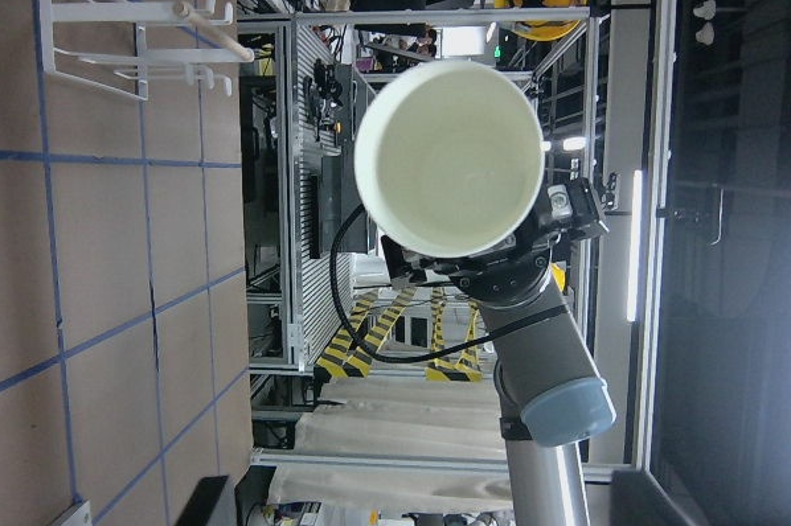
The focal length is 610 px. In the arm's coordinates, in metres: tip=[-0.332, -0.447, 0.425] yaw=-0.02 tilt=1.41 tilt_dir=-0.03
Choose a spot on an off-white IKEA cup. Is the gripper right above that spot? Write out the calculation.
Off-white IKEA cup: at (449, 157)
Where the gripper would land: left of the picture
Offset right in the picture ~ 0.283 m
Offset up in the picture ~ 0.098 m
Picture right, in the arm's axes = (cos(yaw), sin(yaw)) = (cos(-0.02), sin(-0.02)) = (1.000, -0.020)
Picture up, in the arm's axes = (-sin(yaw), cos(yaw)) = (0.020, 1.000)
Move = offset right * picture right + offset up * picture up = 0.283 * (1.000, -0.020) + 0.098 * (0.020, 1.000) = (0.285, 0.092) m
Goal = tip + move = (-0.332, -0.447) + (0.285, 0.092) = (-0.047, -0.355) m
Length of the move = sqrt(0.285**2 + 0.092**2) = 0.299 m
Lined up (within 0.02 m)? 0.299 >= 0.02, so no
